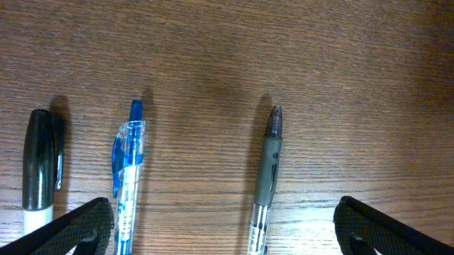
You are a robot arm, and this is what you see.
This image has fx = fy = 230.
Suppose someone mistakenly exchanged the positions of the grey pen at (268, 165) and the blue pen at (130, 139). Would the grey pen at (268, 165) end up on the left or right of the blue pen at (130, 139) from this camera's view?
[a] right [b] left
[b] left
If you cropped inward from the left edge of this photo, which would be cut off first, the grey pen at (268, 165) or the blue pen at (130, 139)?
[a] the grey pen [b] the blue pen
[b] the blue pen
